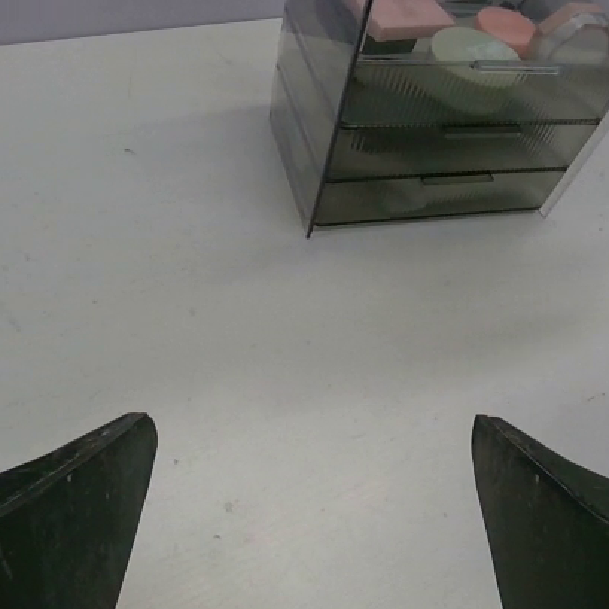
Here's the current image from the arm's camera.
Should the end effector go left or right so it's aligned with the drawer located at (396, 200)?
Right.
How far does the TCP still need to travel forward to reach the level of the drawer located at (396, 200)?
~344 mm.
